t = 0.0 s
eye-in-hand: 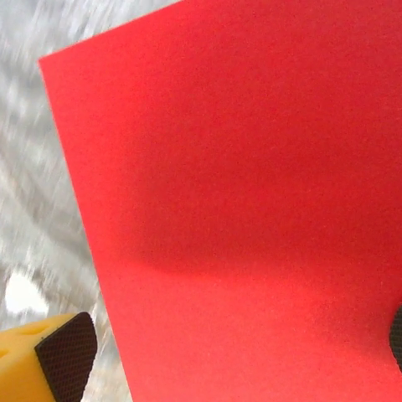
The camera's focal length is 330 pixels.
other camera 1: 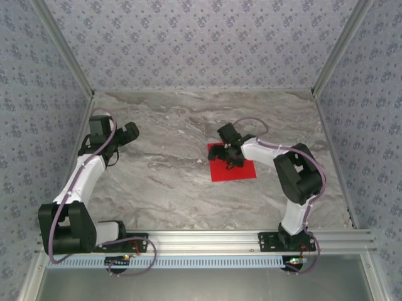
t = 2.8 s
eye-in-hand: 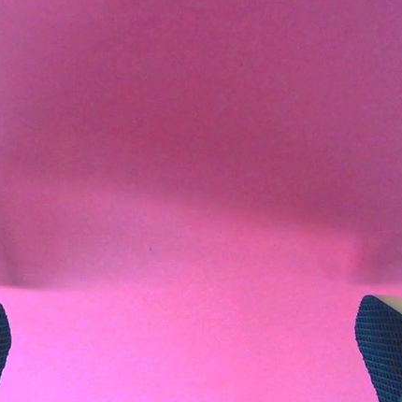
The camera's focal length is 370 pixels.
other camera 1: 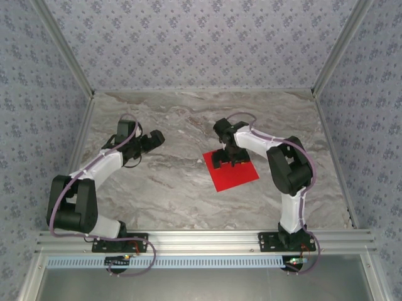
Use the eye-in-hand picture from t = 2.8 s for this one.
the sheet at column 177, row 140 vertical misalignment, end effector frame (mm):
up by 42
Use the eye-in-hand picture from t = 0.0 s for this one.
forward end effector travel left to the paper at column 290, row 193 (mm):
17
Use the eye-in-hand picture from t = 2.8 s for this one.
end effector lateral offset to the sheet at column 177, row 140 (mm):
left by 1
